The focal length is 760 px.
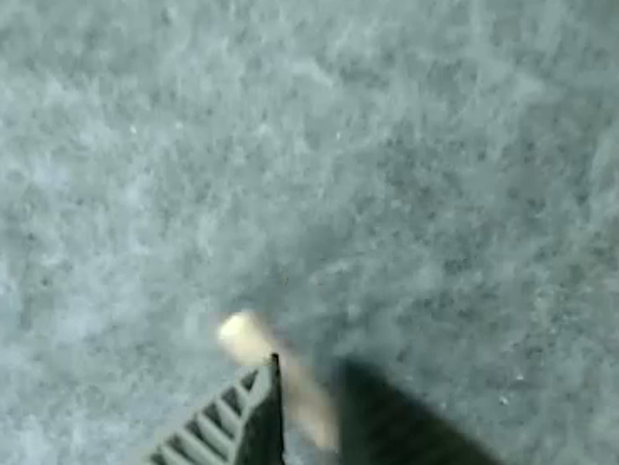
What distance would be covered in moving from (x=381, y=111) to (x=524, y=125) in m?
0.023

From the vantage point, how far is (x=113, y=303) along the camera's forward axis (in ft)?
0.408

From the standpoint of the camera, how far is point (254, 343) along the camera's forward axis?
0.124 meters

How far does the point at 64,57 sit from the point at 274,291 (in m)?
0.048

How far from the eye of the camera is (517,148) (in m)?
0.120

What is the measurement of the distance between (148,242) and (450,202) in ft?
0.160

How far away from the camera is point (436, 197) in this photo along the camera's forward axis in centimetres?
12.1

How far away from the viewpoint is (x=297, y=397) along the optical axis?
0.408 feet

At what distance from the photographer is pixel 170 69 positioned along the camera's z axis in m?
0.121

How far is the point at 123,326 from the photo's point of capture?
4.90 inches

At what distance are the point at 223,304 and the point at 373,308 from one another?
24mm

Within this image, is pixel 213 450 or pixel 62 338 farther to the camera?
pixel 62 338

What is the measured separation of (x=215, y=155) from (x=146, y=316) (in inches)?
1.11

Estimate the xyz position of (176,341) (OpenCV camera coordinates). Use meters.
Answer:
(-0.022, 0.018, 0.124)

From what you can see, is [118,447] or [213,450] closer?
[213,450]

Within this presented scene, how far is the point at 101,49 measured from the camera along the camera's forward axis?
0.397 ft

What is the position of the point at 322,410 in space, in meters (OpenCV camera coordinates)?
(0.002, 0.030, 0.124)

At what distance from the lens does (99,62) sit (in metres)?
0.121

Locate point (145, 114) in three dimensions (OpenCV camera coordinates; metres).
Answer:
(-0.025, -0.018, 0.122)
